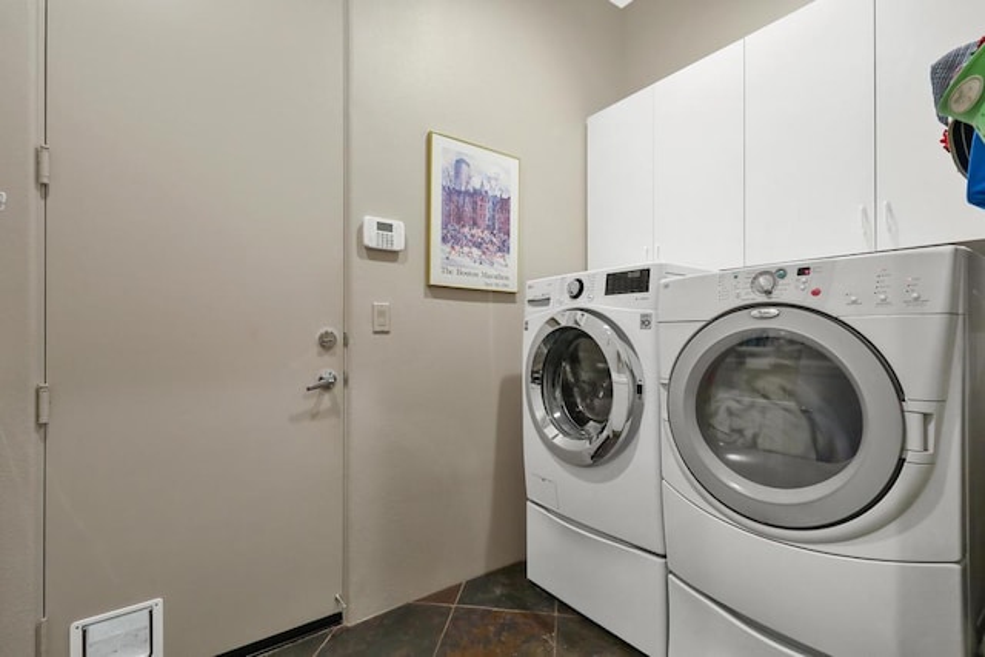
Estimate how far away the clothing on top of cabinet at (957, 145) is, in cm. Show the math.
Edge pixels: (968, 124), (960, 174)
Physical size ≈ 10.2 cm
Size in pixels = sqrt((968 - 960)^2 + (174 - 124)^2) = 51 px
Focal length ≈ 430 px
Depth = focal length * physical size / size in pixels = 430 * 10.2 / 51 = 86.0 cm
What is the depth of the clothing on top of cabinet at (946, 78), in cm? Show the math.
Edge pixels: (979, 40), (940, 123)
Physical size ≈ 17.5 cm
Size in pixels = sqrt((979 - 940)^2 + (123 - 40)^2) = 92 px
Depth = focal length * physical size / size in pixels = 430 * 17.5 / 92 = 81.8 cm
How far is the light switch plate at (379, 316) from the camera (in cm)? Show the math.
Edge pixels: (381, 302), (381, 334)
Physical size ≈ 12.0 cm
Size in pixels = 334 - 302 = 32 px
Depth = focal length * physical size / size in pixels = 430 * 12.0 / 32 = 161.2 cm
